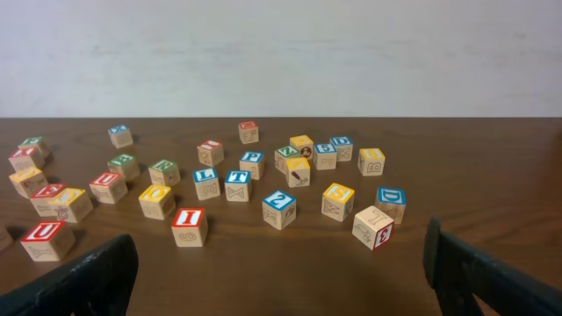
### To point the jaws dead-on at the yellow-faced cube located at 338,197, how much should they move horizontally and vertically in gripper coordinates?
The sideways and vertical offset from the gripper's axis to the yellow-faced cube located at 338,197 is 7.1 cm right and 11.5 cm down.

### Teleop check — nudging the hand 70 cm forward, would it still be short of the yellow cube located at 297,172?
no

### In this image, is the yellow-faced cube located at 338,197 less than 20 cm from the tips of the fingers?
no

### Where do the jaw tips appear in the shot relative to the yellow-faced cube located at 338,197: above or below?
The jaw tips appear below the yellow-faced cube located at 338,197 in the shot.

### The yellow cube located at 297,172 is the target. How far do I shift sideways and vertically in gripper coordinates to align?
The in-plane displacement from the gripper axis to the yellow cube located at 297,172 amounts to 2.5 cm right and 11.5 cm down.

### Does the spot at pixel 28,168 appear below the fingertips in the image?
No.

